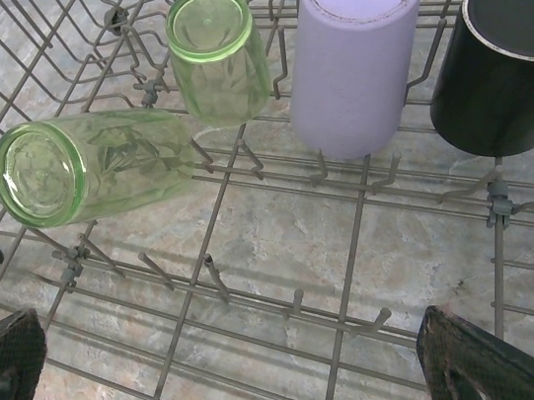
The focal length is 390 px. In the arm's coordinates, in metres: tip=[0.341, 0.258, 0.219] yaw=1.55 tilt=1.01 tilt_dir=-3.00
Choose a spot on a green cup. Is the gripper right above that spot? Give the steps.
Green cup: at (214, 41)
Going straight down, the gripper lands at: (303, 384)
Gap right in the picture ≈ -0.028 m
Gap up in the picture ≈ 0.210 m
Picture right, in the arm's axes = (cos(yaw), sin(yaw)) = (cos(1.55), sin(1.55)) = (0.021, 1.000)
Picture up, in the arm's axes = (-sin(yaw), cos(yaw)) = (-1.000, 0.021)
Move = gap right × picture right + gap up × picture up = -0.028 × (0.021, 1.000) + 0.210 × (-1.000, 0.021) = (-0.211, -0.024) m
Target = tip + move = (0.341, 0.258) + (-0.211, -0.024) = (0.130, 0.234) m
Length of the move = √((-0.211)² + (-0.024)²) = 0.212 m
Lined up (within 0.02 m)? 0.212 ≥ 0.02, so no
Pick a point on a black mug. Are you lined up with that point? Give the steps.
Black mug: at (482, 108)
Going straight down, the gripper lands at: (303, 384)
Gap right in the picture ≈ 0.131 m
Gap up in the picture ≈ 0.143 m
Picture right, in the arm's axes = (cos(yaw), sin(yaw)) = (cos(1.55), sin(1.55)) = (0.021, 1.000)
Picture up, in the arm's axes = (-sin(yaw), cos(yaw)) = (-1.000, 0.021)
Move = gap right × picture right + gap up × picture up = 0.131 × (0.021, 1.000) + 0.143 × (-1.000, 0.021) = (-0.140, 0.134) m
Target = tip + move = (0.341, 0.258) + (-0.140, 0.134) = (0.201, 0.392) m
Length of the move = √((-0.140)² + 0.134²) = 0.194 m
Lined up (within 0.02 m)? 0.194 ≥ 0.02, so no
